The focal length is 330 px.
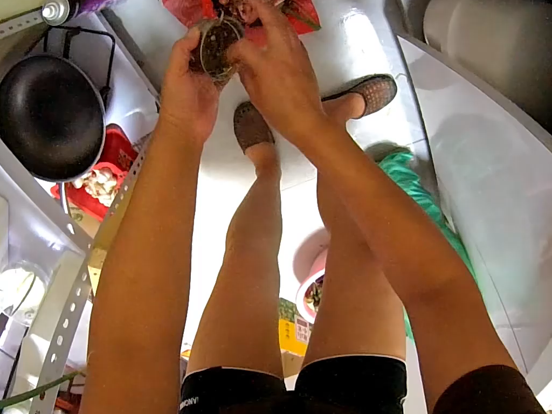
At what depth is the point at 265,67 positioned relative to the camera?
0.317 metres

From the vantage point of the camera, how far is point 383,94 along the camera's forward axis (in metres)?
0.795

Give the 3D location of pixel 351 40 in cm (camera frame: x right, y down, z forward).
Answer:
(19.4, -42.6, 75.4)

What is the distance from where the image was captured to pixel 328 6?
706 millimetres

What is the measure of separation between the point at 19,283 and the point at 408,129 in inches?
39.62

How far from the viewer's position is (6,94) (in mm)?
564

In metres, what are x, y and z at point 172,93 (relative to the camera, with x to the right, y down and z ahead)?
(-0.105, -0.117, 0.314)

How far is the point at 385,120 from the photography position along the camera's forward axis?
0.892m

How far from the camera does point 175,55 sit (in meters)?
0.308

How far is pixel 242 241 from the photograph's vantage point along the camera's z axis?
626mm

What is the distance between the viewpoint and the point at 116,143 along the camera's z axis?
736 mm

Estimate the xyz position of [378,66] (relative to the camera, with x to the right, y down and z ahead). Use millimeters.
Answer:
(269, -369, 785)

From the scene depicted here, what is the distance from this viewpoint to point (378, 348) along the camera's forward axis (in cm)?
45.7
